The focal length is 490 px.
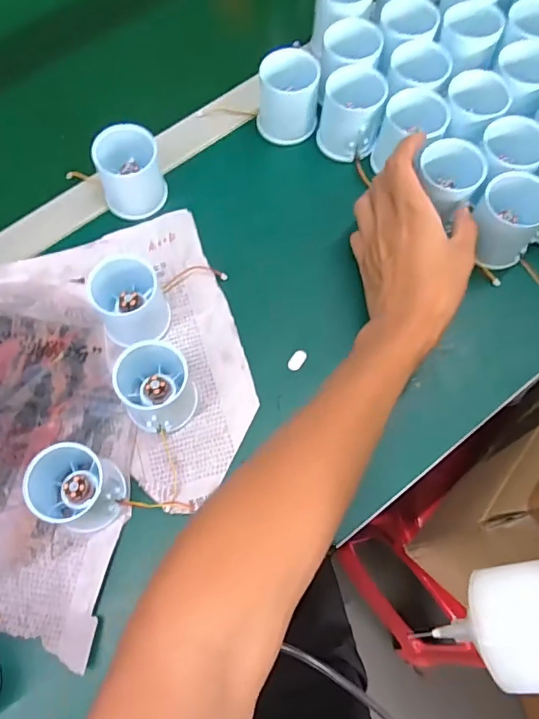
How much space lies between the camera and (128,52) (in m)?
0.979

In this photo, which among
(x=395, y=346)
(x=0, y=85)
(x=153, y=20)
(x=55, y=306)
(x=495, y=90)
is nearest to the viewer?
(x=395, y=346)

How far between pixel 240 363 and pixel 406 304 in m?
0.130

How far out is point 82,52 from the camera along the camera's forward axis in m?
0.900

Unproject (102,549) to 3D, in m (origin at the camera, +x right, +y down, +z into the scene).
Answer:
(-0.118, 0.134, 0.326)

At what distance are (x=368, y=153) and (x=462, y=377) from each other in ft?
0.730

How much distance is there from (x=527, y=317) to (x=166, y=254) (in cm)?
30.4

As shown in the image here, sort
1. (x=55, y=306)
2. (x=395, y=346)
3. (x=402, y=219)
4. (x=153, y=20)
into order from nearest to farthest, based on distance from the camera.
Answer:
(x=395, y=346)
(x=402, y=219)
(x=55, y=306)
(x=153, y=20)

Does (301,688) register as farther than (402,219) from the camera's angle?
Yes

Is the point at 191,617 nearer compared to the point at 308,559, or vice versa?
the point at 191,617

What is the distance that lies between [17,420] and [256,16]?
1.072 meters

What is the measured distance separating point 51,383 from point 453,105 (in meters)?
0.406

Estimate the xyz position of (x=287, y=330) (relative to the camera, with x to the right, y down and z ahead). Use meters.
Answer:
(0.015, -0.021, 0.407)

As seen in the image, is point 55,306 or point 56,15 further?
point 56,15

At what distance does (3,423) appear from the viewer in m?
0.361

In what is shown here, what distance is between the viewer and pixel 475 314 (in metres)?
0.416

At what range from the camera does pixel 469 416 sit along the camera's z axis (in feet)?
1.245

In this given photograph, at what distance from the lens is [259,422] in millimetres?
370

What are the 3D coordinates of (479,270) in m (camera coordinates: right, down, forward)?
(0.172, -0.070, 0.423)

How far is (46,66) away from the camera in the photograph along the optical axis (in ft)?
2.809

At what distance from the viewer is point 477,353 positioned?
40.6 cm

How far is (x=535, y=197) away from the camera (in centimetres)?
40.5

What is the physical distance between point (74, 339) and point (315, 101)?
0.297 meters
